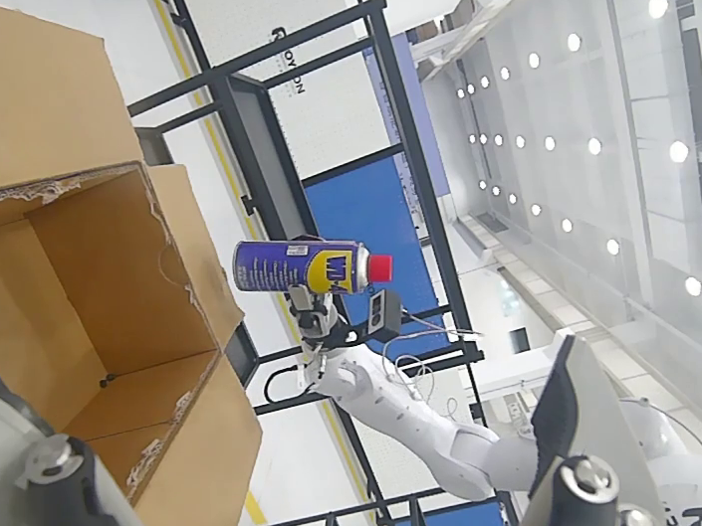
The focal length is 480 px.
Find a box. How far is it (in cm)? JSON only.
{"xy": [25, 231], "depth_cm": 51.6}
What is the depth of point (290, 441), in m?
2.942
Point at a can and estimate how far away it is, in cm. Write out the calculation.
Location: (326, 267)
Endpoints: (232, 267), (391, 267)
Apparent span = 391 − 232 = 159 px
True span ≈ 19.8 cm
Distance = focal length × true span / apparent span = 480 × 19.8 / 159 = 59.8 cm
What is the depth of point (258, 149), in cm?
101.4
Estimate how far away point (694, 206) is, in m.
4.496
